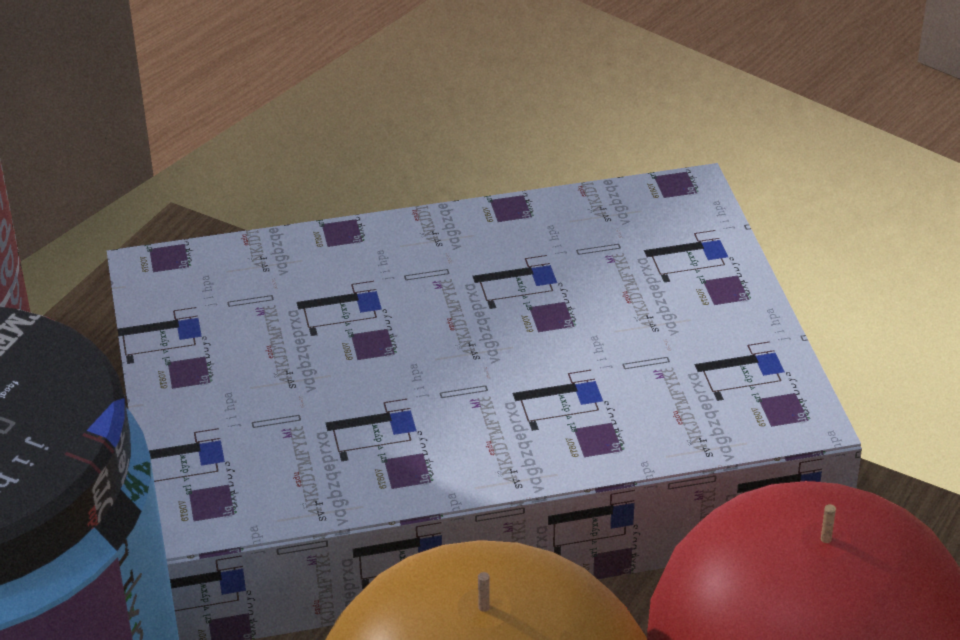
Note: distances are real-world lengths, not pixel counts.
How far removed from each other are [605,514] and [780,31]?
194.7cm

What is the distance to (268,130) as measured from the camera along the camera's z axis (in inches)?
29.53

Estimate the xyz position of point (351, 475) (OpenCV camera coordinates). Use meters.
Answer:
(-0.034, 0.041, 0.569)

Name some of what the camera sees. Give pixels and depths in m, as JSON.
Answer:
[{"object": "book", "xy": [462, 389], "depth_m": 0.594}]

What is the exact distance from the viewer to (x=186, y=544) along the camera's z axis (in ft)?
1.807

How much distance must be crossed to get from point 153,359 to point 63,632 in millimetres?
179

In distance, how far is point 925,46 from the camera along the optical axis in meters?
2.379

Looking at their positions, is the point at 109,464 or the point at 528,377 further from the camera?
the point at 528,377

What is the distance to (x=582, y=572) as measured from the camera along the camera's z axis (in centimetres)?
50.0

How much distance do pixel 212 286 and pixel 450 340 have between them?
0.245ft

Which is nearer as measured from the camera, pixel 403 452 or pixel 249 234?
pixel 403 452

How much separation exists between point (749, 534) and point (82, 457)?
0.161 m

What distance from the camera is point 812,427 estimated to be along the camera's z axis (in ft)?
1.906

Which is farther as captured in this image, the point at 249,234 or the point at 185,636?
the point at 249,234

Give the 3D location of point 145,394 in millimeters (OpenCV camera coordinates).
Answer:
(-93, 21, 594)

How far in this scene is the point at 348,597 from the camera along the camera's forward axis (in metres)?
0.570

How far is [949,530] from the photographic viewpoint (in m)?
0.599

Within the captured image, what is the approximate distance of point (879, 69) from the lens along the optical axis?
7.852 ft
